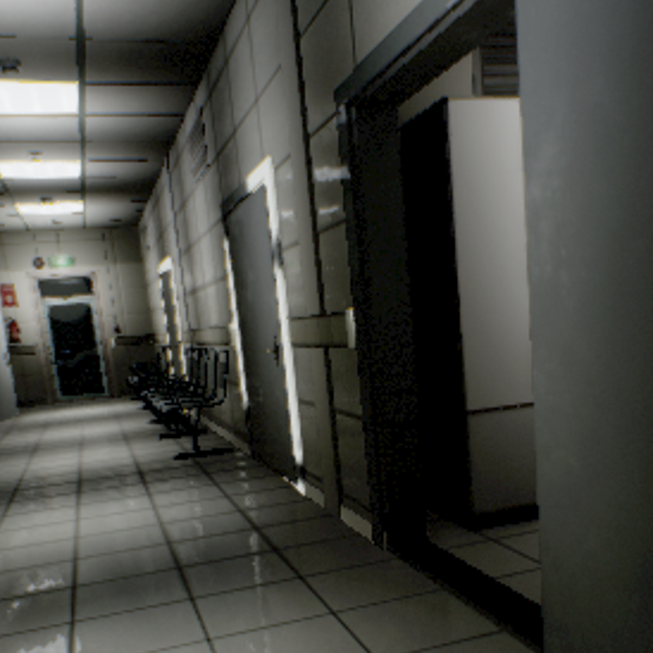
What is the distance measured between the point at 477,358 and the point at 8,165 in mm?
7800

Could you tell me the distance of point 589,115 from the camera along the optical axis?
1.63 m

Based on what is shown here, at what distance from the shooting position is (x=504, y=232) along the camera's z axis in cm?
387

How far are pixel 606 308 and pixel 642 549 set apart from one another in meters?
0.49

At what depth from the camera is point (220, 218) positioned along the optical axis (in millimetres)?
7132

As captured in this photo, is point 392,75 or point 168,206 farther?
point 168,206

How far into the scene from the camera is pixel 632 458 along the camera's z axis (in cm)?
145

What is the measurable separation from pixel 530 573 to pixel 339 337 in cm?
154

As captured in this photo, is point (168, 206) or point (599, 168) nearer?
point (599, 168)

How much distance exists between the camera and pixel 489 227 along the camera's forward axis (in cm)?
385

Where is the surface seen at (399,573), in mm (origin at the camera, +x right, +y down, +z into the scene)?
(332, 1130, 3311)

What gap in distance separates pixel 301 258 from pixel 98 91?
3659mm

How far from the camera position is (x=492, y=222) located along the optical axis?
3.86m

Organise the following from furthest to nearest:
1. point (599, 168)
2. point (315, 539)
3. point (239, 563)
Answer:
point (315, 539) > point (239, 563) > point (599, 168)

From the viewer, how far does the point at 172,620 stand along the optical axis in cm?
300

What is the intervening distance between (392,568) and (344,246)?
5.27 ft

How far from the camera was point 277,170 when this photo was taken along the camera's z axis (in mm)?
5049

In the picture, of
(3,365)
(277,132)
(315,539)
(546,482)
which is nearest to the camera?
(546,482)

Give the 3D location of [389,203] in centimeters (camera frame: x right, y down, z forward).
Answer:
(30, -53, 367)

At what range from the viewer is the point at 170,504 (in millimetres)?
5222

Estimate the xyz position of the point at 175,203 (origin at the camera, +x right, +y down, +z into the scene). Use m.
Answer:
(-1.84, -1.41, 10.00)

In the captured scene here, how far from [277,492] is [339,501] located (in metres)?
1.04
